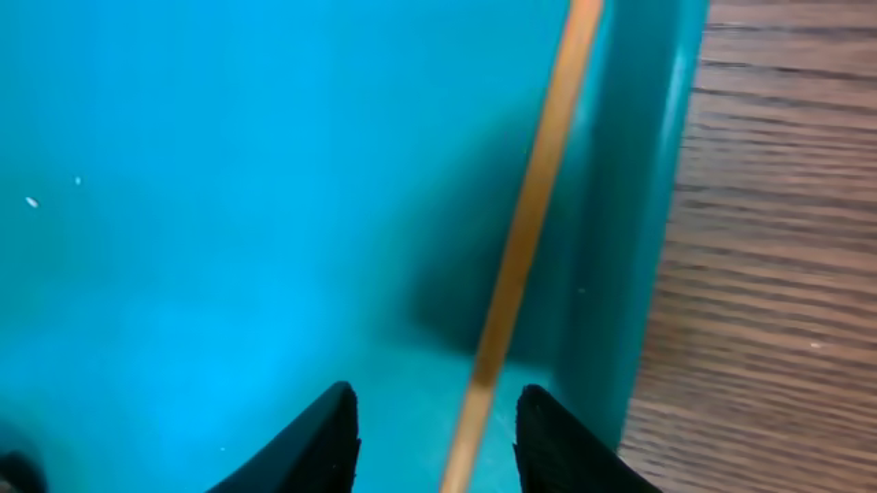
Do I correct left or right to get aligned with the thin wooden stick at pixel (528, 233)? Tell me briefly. Right, judging by the image.
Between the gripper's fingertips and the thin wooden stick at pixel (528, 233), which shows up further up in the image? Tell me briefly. In the image, the thin wooden stick at pixel (528, 233) appears further up.
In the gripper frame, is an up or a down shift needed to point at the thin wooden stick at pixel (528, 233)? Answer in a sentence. Shift up.
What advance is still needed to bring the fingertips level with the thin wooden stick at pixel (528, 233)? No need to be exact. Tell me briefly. About 3 centimeters, forward only.
